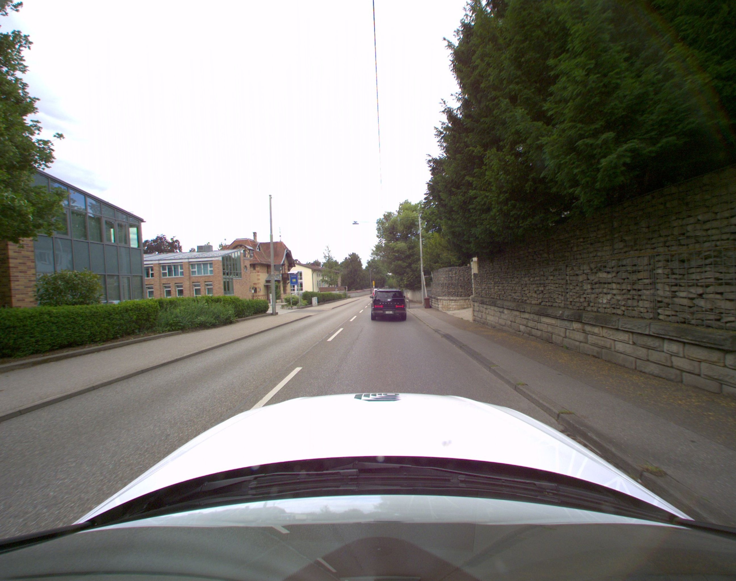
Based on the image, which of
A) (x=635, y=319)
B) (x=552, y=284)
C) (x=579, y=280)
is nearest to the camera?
(x=635, y=319)

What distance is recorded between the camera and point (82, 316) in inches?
319

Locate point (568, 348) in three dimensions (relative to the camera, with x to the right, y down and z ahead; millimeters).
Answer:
(4271, 1284, 6006)

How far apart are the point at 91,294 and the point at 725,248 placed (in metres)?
15.8

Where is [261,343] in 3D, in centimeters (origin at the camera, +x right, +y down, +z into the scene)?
(-366, 175, 903)

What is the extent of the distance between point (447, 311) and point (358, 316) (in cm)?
603

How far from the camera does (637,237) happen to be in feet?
15.4

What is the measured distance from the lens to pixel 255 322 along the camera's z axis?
15959mm

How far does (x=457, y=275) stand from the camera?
60.5 ft

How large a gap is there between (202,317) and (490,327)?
12.6m

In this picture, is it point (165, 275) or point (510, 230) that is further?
point (165, 275)

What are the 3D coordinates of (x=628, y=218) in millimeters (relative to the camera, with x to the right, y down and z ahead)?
(4505, -1234, 4861)

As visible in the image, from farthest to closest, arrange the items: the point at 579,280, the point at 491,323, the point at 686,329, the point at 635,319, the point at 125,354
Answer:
the point at 491,323, the point at 125,354, the point at 579,280, the point at 635,319, the point at 686,329

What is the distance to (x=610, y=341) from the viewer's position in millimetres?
4903

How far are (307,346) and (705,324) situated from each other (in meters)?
7.54

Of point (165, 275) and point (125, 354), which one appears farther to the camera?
point (165, 275)

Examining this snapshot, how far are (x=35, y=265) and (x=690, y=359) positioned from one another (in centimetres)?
1946

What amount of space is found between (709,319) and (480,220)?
172 inches

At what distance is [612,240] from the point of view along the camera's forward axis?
17.0 feet

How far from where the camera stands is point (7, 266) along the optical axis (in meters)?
10.5

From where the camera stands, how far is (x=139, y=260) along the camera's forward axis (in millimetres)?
16028

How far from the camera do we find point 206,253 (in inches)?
1422
